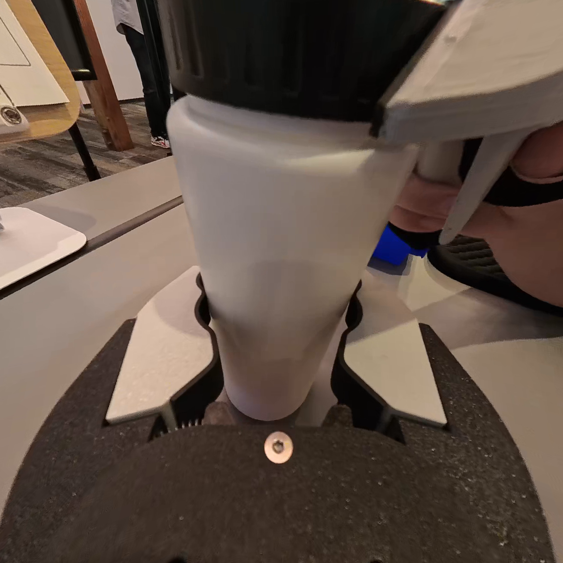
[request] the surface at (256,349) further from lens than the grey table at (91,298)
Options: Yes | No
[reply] No
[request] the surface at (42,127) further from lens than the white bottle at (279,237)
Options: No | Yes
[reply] Yes
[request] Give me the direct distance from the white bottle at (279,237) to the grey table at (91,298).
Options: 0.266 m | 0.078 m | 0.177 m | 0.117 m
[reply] 0.266 m
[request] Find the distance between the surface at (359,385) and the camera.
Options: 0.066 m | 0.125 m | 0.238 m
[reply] 0.066 m
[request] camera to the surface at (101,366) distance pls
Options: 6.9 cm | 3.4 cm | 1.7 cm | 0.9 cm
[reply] 6.9 cm
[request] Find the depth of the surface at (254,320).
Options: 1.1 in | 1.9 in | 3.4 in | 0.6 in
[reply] 3.4 in
